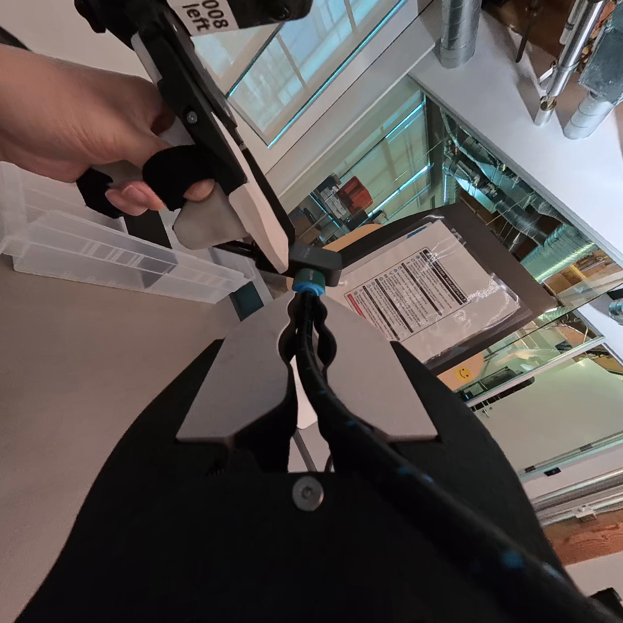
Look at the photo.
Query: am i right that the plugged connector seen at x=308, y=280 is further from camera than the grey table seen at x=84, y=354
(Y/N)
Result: N
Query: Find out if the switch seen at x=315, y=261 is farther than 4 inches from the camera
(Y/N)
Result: Y
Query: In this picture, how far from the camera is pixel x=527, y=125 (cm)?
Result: 232.3 centimeters
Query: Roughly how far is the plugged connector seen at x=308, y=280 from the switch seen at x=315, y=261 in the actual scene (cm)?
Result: 2.7 centimeters
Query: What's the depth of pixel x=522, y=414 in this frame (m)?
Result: 3.562 meters
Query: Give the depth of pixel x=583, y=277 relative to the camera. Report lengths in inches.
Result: 133.0 inches
